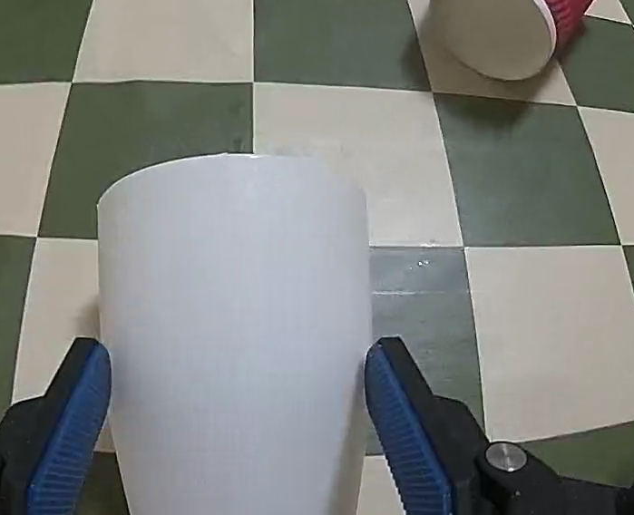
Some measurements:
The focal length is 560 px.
(1) I want to know how far the spot at column 268, row 58 is from the camera.
Solution: 23.3 centimetres
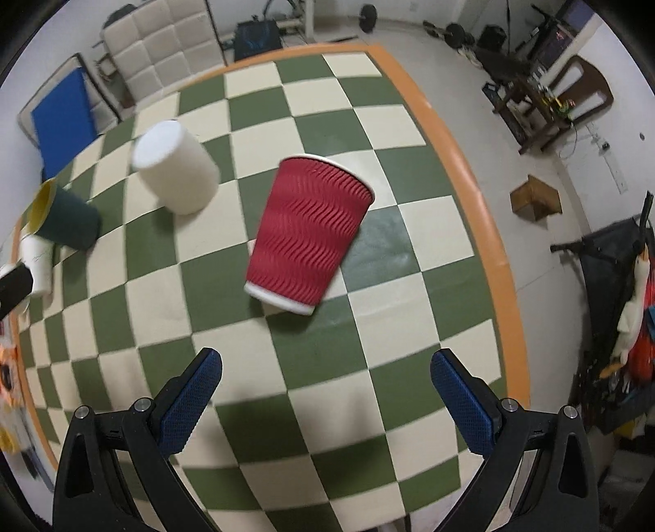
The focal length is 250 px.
(2) I want to know how far the spot at column 392, row 160 is from the camera.
Solution: 26.1 centimetres
